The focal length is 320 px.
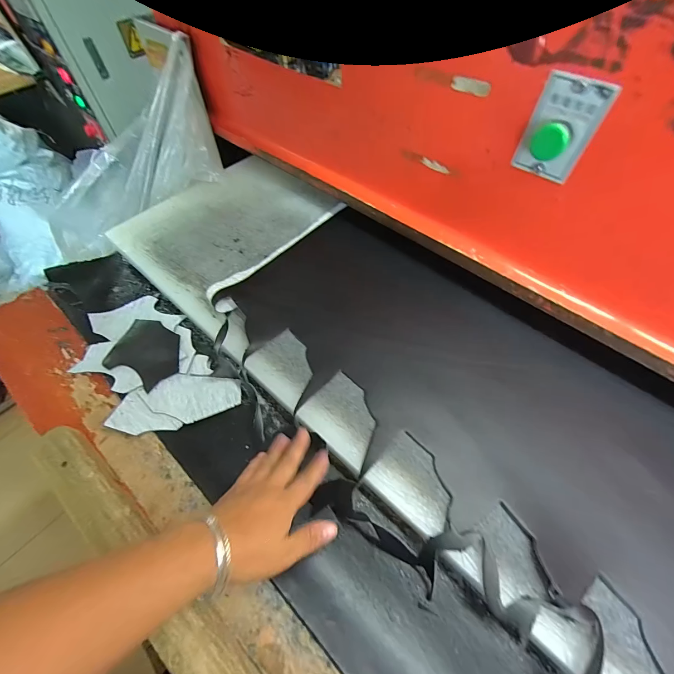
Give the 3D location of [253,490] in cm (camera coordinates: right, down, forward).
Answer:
(-8.7, 16.0, 33.8)

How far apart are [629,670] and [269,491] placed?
359 mm

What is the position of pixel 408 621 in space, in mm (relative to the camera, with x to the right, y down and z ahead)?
(72, 290, 330)

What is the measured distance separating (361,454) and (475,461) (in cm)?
13.6

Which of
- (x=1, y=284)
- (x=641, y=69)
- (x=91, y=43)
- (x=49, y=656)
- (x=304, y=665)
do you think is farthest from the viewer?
(x=1, y=284)

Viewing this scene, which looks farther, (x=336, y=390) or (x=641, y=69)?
(x=336, y=390)

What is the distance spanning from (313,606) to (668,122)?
1.808 feet

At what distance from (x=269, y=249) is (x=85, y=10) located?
2.653ft

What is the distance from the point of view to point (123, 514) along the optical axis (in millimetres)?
340

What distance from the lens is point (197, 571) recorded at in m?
0.26

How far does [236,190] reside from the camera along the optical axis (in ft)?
2.15

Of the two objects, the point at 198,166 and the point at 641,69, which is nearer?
the point at 641,69

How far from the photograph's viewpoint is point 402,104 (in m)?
0.42

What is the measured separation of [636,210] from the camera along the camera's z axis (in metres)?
0.34

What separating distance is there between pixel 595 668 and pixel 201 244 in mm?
722

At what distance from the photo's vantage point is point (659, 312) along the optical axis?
0.39 meters

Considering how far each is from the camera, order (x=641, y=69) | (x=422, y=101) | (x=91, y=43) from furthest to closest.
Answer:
(x=91, y=43), (x=422, y=101), (x=641, y=69)

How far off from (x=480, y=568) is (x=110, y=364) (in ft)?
1.74

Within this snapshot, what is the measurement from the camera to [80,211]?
77.1 cm

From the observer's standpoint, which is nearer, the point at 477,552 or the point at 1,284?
the point at 477,552

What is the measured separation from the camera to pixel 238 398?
18.16 inches

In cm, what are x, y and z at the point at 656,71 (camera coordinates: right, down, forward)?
(25.9, -21.5, 26.2)

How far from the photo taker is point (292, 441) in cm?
40.2
